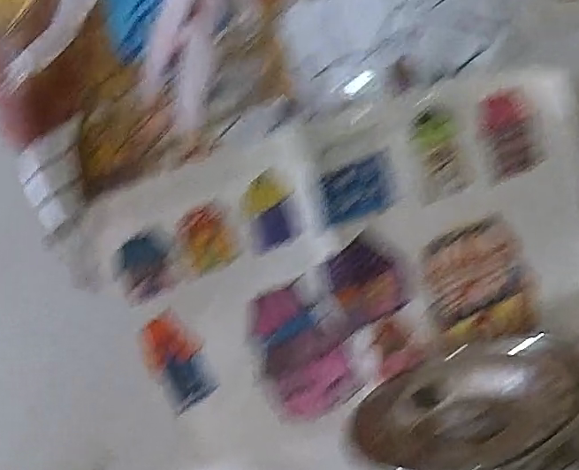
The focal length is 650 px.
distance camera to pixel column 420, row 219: 47 cm
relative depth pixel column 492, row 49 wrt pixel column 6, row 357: -11 cm
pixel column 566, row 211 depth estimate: 45 cm
